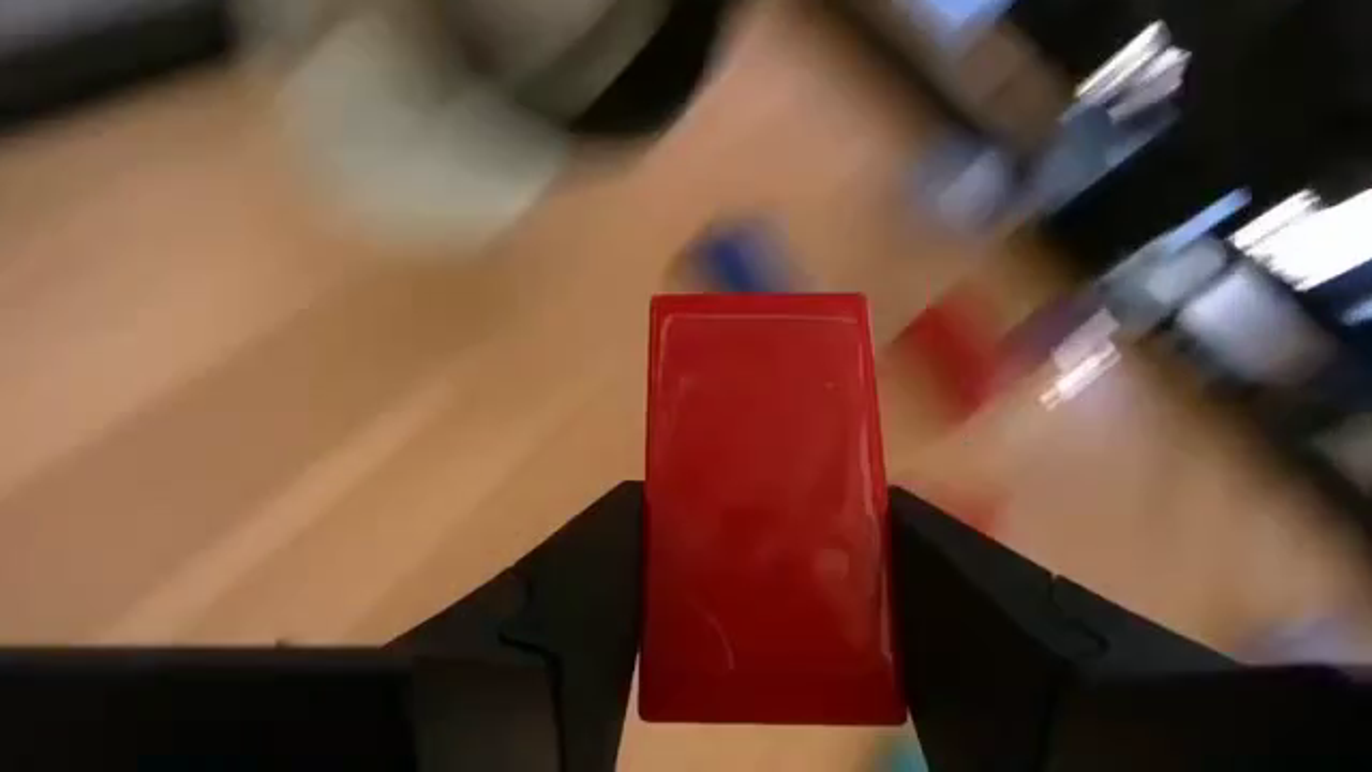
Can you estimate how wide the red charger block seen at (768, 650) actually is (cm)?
3.2 cm or so.

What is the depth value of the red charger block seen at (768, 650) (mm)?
Depth: 88 mm.

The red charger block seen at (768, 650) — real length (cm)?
Around 6.0 cm, longest side.

